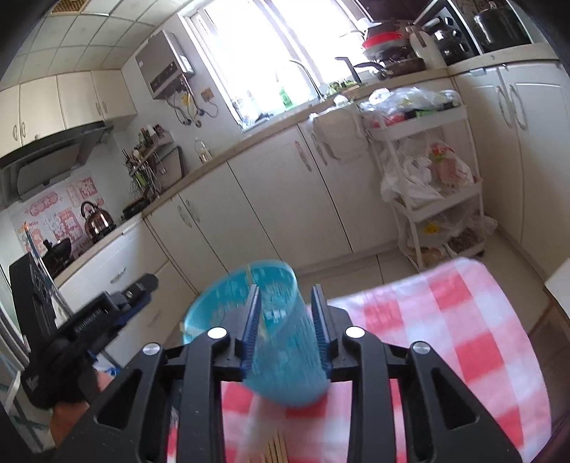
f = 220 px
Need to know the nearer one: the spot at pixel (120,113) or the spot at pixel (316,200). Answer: The spot at pixel (316,200) is closer.
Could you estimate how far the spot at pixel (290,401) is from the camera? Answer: Roughly 20.4 cm from the viewpoint.
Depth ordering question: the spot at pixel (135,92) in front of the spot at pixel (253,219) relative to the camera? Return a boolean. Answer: False
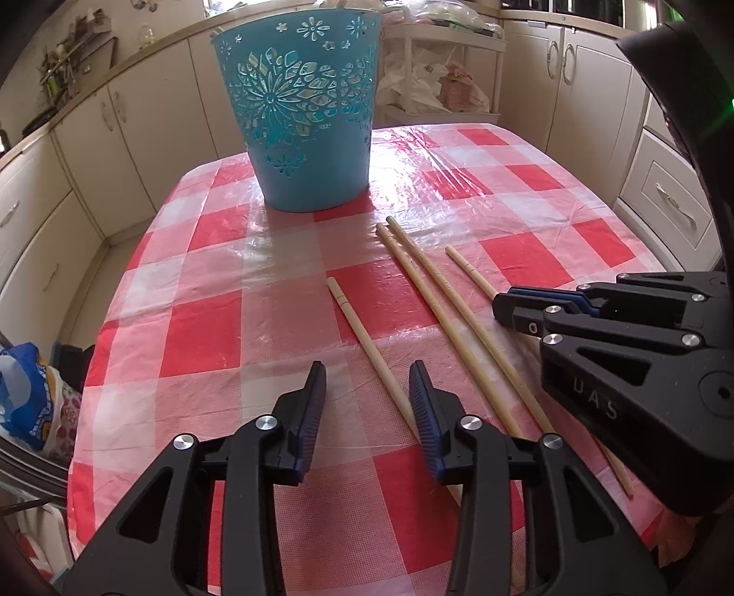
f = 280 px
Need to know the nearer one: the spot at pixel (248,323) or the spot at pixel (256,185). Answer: The spot at pixel (248,323) is closer.
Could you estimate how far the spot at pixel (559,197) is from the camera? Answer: Roughly 22.9 cm from the viewpoint.
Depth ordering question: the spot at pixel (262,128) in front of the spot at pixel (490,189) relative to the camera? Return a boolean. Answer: True
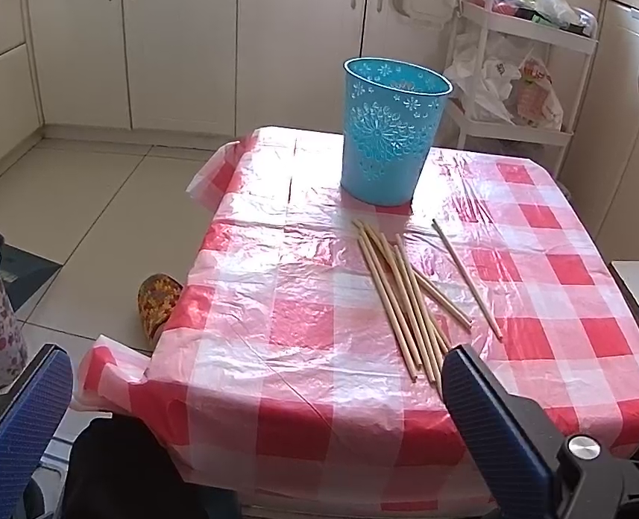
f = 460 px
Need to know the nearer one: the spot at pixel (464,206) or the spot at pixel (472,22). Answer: The spot at pixel (464,206) is closer.
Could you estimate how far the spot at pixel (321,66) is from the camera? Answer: Roughly 128.1 cm from the viewpoint.
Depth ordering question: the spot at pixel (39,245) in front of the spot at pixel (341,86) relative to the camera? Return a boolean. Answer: True
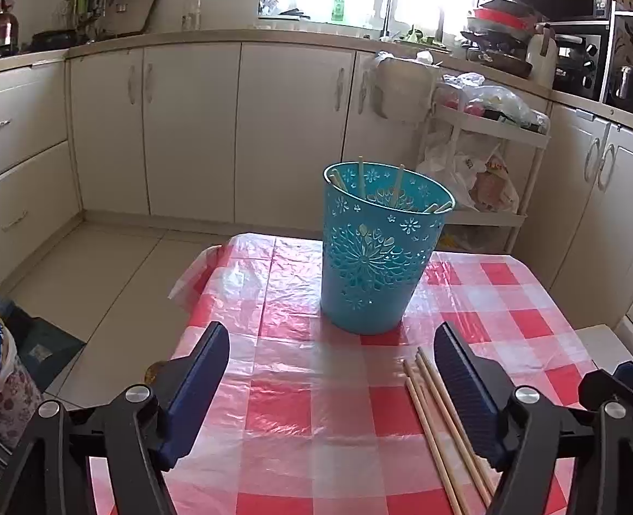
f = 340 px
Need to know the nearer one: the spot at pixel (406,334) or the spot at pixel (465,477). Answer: The spot at pixel (465,477) is closer.
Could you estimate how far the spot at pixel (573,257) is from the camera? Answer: Roughly 84.5 cm from the viewpoint.
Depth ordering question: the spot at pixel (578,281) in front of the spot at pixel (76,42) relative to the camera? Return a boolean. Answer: True
